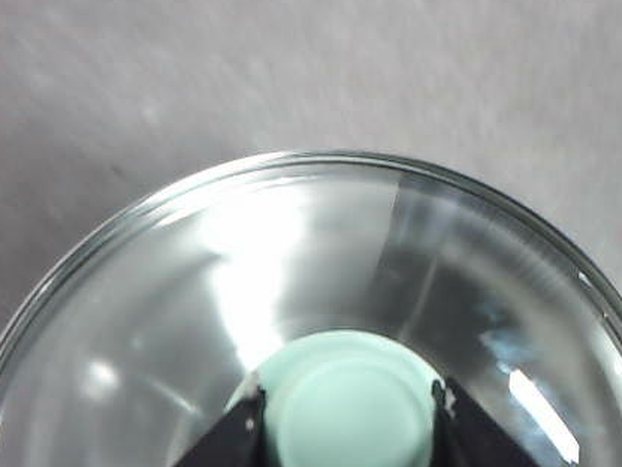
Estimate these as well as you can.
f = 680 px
> Check whether the distance from the camera to the surface at (239, 415) is below 5 cm. Reply YES or NO.
NO
> Figure out whether the surface at (238, 199) or the surface at (518, 189) is nearer the camera.
surface at (238, 199)
> Range to the surface at (114, 172) (centimetres)? Digits only.
36
> Based on this photo, what's the distance between the surface at (114, 172) and the surface at (165, 442) (centimetres)? Digits only.
21
